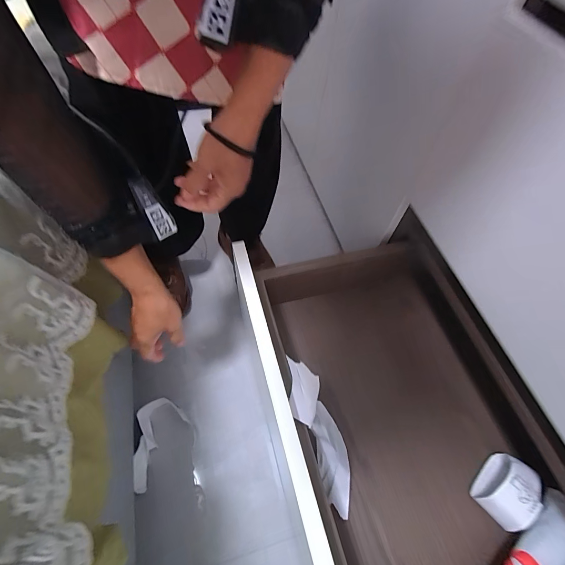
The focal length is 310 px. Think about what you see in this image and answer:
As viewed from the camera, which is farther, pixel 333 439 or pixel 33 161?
pixel 333 439

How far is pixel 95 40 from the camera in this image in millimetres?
313

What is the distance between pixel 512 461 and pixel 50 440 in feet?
1.81

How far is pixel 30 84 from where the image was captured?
0.22m

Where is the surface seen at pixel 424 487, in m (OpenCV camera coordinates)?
(0.206, 0.298, 0.447)

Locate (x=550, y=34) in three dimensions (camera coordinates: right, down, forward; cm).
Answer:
(23.0, -21.2, 26.4)

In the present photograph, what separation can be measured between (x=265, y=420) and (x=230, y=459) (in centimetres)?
8.9

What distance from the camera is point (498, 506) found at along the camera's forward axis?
1.339 feet

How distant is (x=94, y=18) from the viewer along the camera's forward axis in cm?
30.5

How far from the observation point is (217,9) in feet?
0.84

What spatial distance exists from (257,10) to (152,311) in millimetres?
326

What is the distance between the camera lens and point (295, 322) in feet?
1.85

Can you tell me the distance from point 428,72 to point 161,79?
334 mm

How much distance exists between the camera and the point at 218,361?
634 mm

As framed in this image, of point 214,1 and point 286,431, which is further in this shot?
point 286,431

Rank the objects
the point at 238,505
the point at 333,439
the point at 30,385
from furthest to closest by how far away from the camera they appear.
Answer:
the point at 238,505
the point at 333,439
the point at 30,385

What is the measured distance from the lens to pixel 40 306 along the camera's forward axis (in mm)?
290

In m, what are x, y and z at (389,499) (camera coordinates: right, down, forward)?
(0.151, 0.308, 0.437)

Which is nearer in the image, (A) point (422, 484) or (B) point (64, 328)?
(B) point (64, 328)

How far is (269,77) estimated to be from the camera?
0.28m

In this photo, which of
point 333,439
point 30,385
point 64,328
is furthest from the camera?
point 333,439

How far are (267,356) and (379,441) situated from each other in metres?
0.24

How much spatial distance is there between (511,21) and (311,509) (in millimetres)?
512
